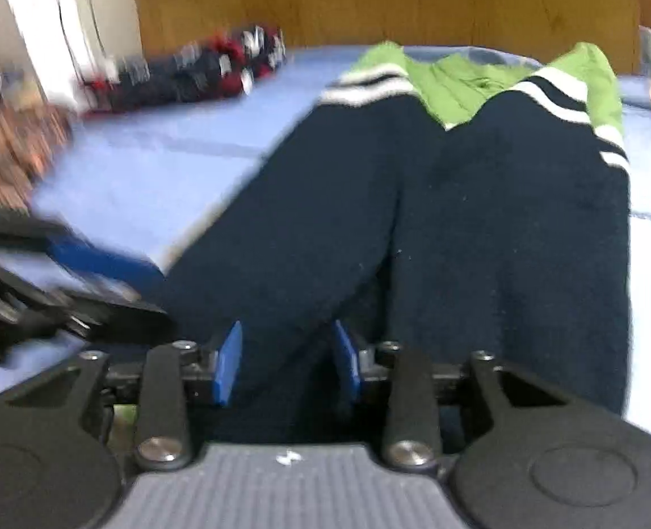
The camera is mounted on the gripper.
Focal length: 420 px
The camera sees the spot at (x=559, y=129) at a depth of 9 inches.
The camera sees the spot at (x=57, y=164) at a depth of 17 inches.
The camera sees the spot at (x=627, y=152) at a depth of 10 inches.
